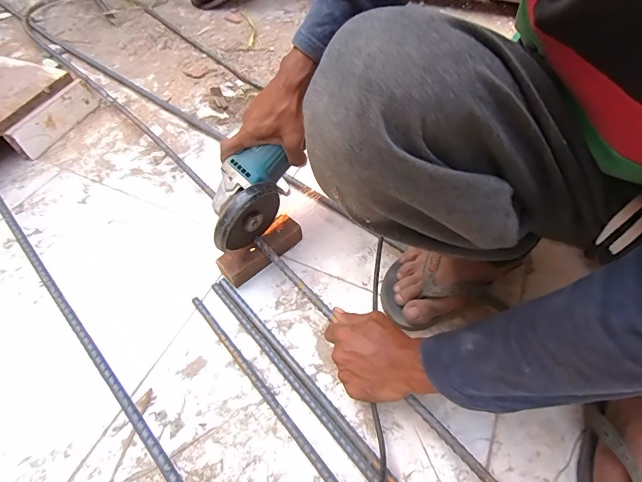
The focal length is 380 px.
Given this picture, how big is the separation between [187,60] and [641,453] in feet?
3.48

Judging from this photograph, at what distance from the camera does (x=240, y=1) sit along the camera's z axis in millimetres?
1120

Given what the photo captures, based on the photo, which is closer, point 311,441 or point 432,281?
point 311,441

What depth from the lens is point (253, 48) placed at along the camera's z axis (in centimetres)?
95.2

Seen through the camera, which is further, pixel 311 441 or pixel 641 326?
pixel 311 441

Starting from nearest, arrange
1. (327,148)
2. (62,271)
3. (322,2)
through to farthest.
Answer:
(327,148), (322,2), (62,271)

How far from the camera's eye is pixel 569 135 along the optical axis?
0.896ft

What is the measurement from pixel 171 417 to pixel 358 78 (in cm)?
43.1

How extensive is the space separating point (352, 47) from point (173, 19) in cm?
108.5

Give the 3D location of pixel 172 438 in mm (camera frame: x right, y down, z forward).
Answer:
(-168, 224, 435)

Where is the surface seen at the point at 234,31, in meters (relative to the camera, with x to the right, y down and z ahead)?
(-0.228, -0.553, 1.013)

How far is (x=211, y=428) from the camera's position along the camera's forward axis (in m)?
0.44

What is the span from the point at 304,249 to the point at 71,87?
0.61 metres

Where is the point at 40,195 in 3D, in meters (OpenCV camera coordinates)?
(-0.496, -0.081, 0.677)

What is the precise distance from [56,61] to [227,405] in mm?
970

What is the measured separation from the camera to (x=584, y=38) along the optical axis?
21.3 centimetres

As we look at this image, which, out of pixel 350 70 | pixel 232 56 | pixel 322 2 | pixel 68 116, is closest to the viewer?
pixel 350 70

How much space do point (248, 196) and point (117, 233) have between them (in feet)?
0.97

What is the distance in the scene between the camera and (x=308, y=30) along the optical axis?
0.41m

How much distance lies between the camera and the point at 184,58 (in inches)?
36.56

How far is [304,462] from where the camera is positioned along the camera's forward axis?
0.42 meters

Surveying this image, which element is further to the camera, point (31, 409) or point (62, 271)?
point (62, 271)

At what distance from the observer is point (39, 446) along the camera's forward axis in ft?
1.42
